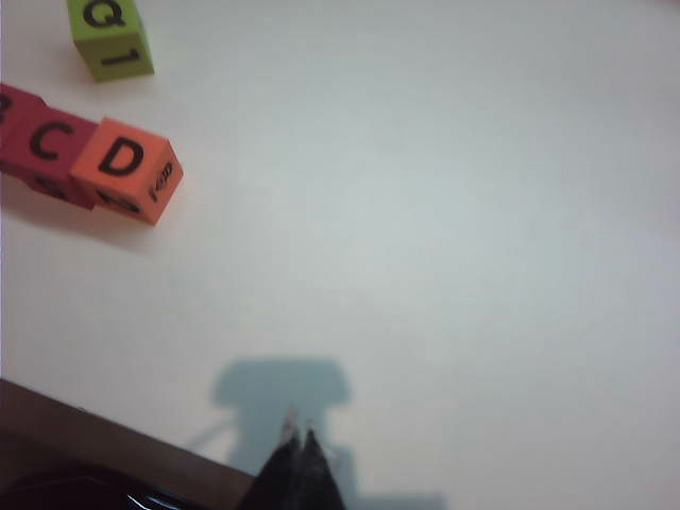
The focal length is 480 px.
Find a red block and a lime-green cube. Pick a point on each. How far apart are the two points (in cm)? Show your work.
Red block: pixel (46, 143), depth ≈ 34.0 cm
Lime-green cube: pixel (107, 27), depth ≈ 38.2 cm
Offset across the image ≈ 10.4 cm
Depth offset = 38.2 - 34.0 = 4.2 cm
Total distance = √(offset across the image² + depth offset²) = √(10.4² + 4.2²) = 11.2 cm
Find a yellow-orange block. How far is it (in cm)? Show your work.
Position in the image: (129, 169)
Opposite edges: (109, 207), (147, 132)
Span in pixels = √((147 - 109)² + (207 - 132)²) = 84 px
Real span ≈ 6.4 cm
Distance from the camera = focal length × real span / span in pixels = 480 × 6.4 / 84 = 36.6 cm
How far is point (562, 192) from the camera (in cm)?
42.6
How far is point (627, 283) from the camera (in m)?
0.400
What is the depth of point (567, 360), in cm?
37.1
